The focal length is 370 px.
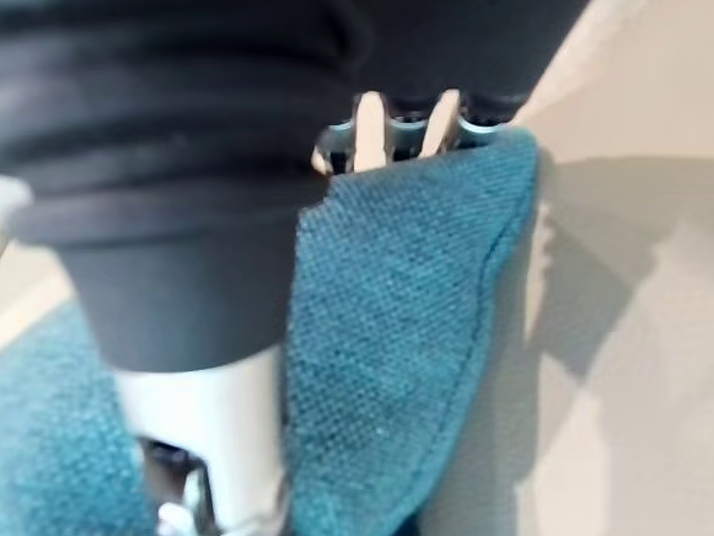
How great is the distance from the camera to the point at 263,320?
0.06 metres

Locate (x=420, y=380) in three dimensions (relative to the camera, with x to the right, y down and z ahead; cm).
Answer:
(1.7, 2.9, 9.7)

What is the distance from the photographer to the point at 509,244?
0.399 ft

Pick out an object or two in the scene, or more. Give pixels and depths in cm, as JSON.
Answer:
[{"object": "sofa seat", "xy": [647, 347], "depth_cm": 10.2}, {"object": "teal cushion", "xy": [398, 298], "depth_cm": 9.9}]

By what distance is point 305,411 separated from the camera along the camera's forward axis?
0.08 m

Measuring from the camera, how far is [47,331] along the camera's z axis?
0.09 metres

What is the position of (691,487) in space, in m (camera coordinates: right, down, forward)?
(0.077, 0.051, 0.085)

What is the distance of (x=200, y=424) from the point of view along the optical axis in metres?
0.06

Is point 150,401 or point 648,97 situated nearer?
point 150,401

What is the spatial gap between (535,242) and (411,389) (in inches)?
2.62

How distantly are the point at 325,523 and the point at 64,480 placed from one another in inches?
2.20

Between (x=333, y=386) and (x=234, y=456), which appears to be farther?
(x=333, y=386)

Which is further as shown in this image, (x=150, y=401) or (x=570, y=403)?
(x=570, y=403)

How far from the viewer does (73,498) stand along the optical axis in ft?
0.23

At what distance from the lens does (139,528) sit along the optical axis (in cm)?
6.9

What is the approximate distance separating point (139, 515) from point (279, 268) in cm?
5.9

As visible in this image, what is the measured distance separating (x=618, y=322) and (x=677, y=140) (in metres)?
0.06

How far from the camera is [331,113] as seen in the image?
6.1 cm
